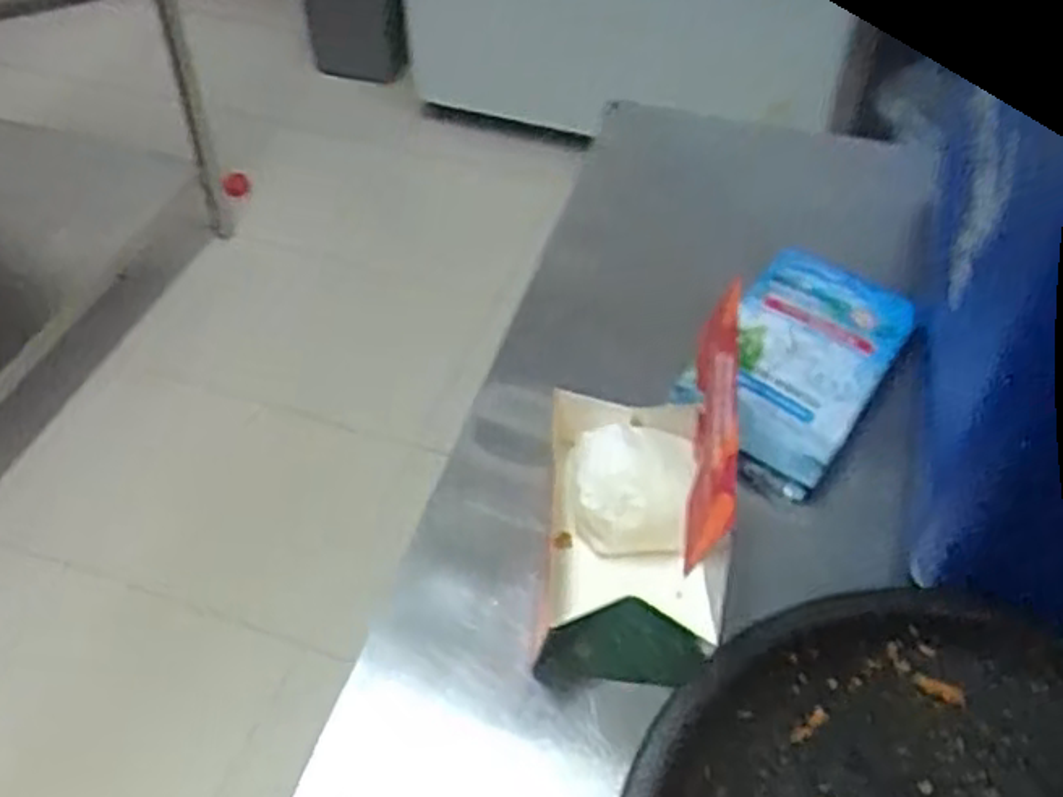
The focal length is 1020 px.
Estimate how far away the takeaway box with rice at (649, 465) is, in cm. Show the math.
Edges: (721, 295), (692, 676)
Actual size ≈ 22.3 cm
Size in the image = √((721 − 692)² + (676 − 295)²) = 382 px
Distance from the camera = focal length × actual size / size in the image = 1020 × 22.3 / 382 = 59.5 cm
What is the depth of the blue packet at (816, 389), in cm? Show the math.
Edges: (863, 278), (744, 475)
Actual size ≈ 16.8 cm
Size in the image = √((863 − 744)² + (475 − 278)²) = 230 px
Distance from the camera = focal length × actual size / size in the image = 1020 × 16.8 / 230 = 74.5 cm
